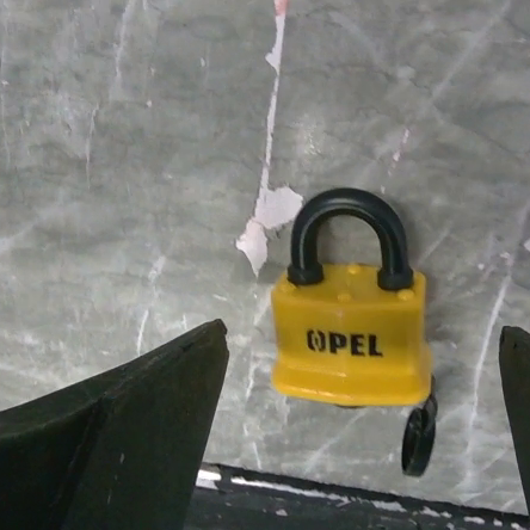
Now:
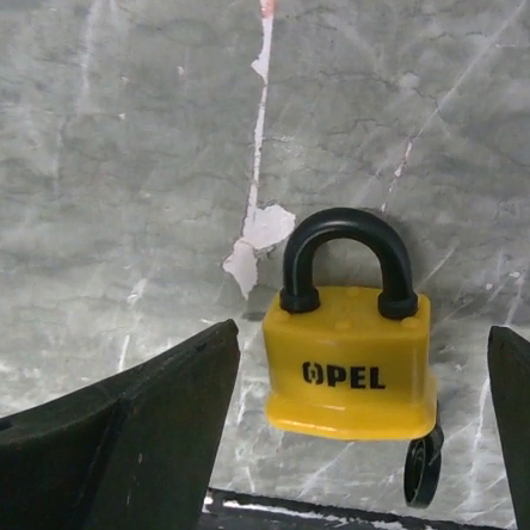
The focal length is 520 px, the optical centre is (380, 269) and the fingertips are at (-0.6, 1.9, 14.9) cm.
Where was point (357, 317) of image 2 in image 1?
[357, 289]
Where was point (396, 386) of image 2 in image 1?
[393, 353]
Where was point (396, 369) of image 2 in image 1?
[393, 337]
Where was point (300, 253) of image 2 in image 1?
[306, 230]
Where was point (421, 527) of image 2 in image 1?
[420, 507]
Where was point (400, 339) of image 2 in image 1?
[396, 309]
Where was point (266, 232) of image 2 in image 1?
[276, 212]
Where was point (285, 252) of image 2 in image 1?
[293, 230]
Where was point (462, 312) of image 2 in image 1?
[456, 291]
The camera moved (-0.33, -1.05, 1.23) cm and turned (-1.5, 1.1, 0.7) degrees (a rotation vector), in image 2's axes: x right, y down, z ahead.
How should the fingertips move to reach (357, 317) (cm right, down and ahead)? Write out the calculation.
Same point in image 1: (357, 289)
Lens distortion: small
With the camera's turn undone = (357, 289) rotated by (1.5, -1.1, -0.7) degrees = (347, 276)
Disparity in y = 276 - 317 = -41 px
Pixels from centre = 276 - 269 = 7 px
Depth = (focal length * move down - pixels from centre * move ahead) / disparity = (520 * (-1.05) - 7 * 1.23) / (-41) = (-546 - 8.61) / (-41) = -554.61 / (-41) = 13.5 cm
Right of the camera = (x - centre x) * depth / focal length = (357 - 380) * 13.5 / 520 = -0.6 cm
Down from the camera = (y - centre y) * depth / focal length = (317 - 269) * 13.5 / 520 = 1.2 cm
From the fingertips = (right, down, depth) - fingertips = (-0.6, 1.2, 13.5) - (-0.6, 1.9, 14.9) = (0.0, -0.7, -1.4) cm
Would closing now pinch that exact spot? maybe
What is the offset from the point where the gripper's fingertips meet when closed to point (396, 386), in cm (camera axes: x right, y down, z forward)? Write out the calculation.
Same point in image 1: (393, 353)
Lens distortion: small
With the camera's turn undone = (393, 353) rotated by (1.5, -1.1, -0.7) degrees = (384, 339)
Disparity in y = 339 - 386 = -47 px
Pixels from centre = 339 - 269 = 70 px
Depth = (focal length * move down - pixels from centre * move ahead) / disparity = (520 * (-1.05) - 70 * 1.23) / (-47) = (-546 - 86.1) / (-47) = -632.1 / (-47) = 13.4 cm
Right of the camera = (x - centre x) * depth / focal length = (396 - 380) * 13.4 / 520 = 0.4 cm
Down from the camera = (y - centre y) * depth / focal length = (386 - 269) * 13.4 / 520 = 3.0 cm
From the fingertips = (right, down, depth) - fingertips = (0.4, 3.0, 13.4) - (-0.6, 1.9, 14.9) = (1.0, 1.1, -1.5) cm
Would closing now pinch that exact spot? yes
